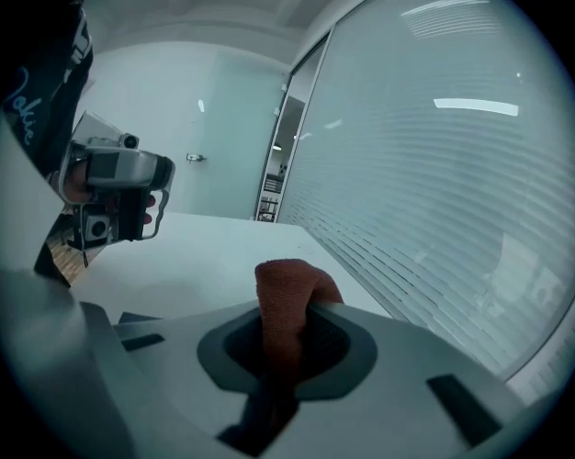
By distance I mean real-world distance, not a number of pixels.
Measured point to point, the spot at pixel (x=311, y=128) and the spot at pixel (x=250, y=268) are 78.6 centimeters apart.
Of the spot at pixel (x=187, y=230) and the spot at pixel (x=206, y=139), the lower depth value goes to the spot at pixel (x=187, y=230).
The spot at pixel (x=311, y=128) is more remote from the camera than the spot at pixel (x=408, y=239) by 42.3 centimeters.
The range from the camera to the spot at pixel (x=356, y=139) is 39.8 centimeters.
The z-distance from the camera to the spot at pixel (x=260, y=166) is 174.5 centimeters.
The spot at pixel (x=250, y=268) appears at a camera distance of 29.0 centimeters.
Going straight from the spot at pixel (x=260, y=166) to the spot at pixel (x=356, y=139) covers 156.8 centimeters.
